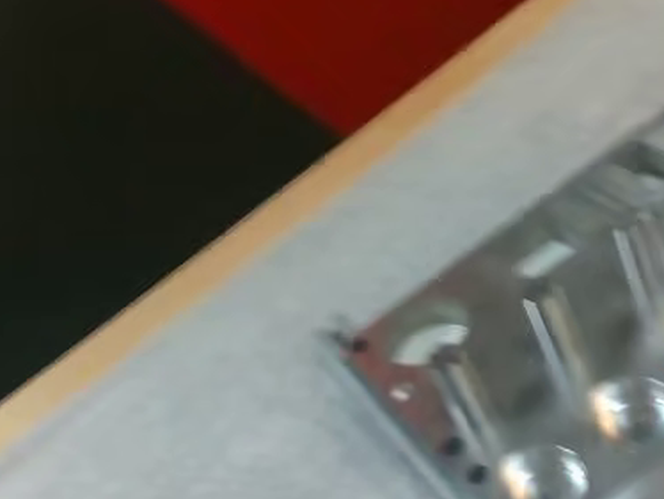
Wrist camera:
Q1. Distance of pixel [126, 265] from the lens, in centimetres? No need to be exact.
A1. 115

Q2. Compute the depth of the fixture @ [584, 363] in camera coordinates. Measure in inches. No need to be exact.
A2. 20

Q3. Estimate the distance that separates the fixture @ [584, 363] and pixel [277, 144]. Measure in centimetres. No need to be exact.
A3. 71

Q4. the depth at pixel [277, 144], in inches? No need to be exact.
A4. 46

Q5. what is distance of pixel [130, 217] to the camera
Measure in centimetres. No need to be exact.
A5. 113

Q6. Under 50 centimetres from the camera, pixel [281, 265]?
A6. no

